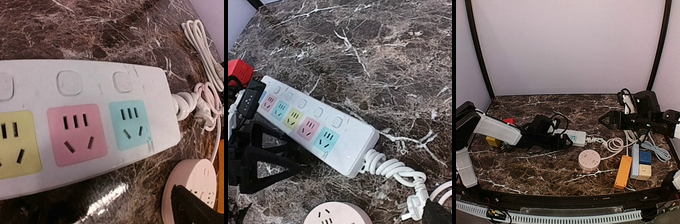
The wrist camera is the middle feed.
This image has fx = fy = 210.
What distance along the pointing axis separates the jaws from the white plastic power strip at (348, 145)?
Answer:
18.3cm
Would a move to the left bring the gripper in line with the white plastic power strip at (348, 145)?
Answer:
no
